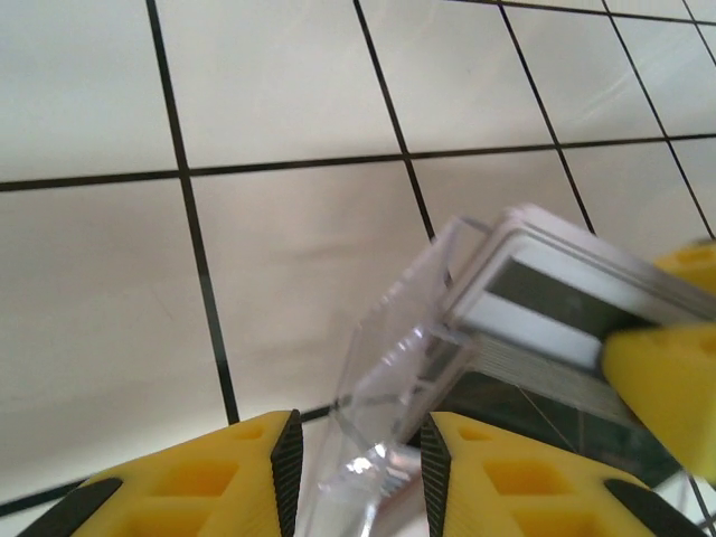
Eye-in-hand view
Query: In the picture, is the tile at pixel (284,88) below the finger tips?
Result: No.
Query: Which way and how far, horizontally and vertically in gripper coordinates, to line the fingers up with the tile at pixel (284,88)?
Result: Aligning the claw with the tile at pixel (284,88) in the tool frame takes 34 millimetres left and 58 millimetres up.
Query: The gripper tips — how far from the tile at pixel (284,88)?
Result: Straight-line range from the fingertips to the tile at pixel (284,88): 159 millimetres.
